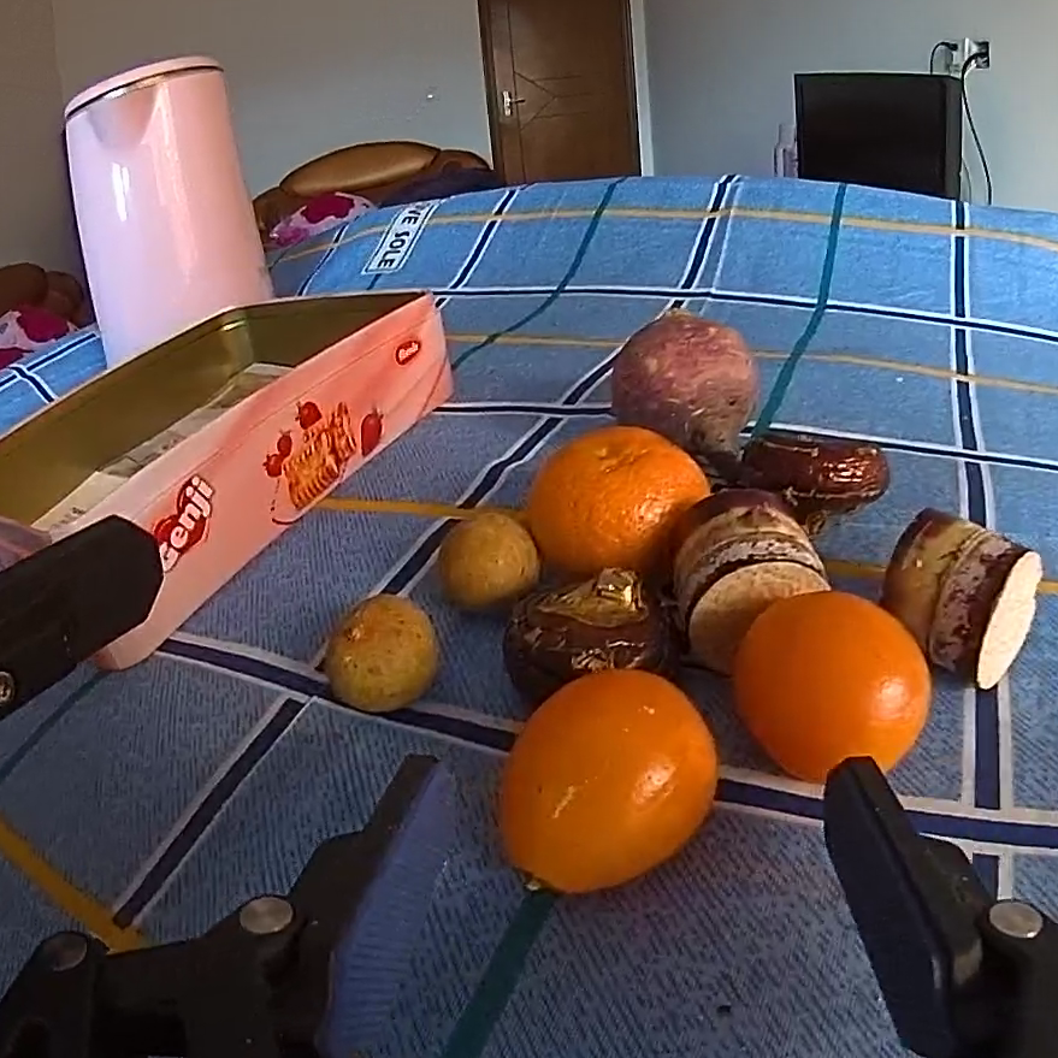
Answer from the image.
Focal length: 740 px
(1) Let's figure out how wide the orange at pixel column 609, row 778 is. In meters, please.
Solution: 0.039
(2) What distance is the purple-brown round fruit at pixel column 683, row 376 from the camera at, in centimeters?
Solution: 22.2
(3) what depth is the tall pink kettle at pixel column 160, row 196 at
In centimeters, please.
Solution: 35.0
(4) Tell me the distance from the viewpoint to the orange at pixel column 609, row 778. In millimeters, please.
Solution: 112
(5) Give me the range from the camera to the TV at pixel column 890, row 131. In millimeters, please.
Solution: 1462
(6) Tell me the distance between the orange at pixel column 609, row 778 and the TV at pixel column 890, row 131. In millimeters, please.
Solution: 1845
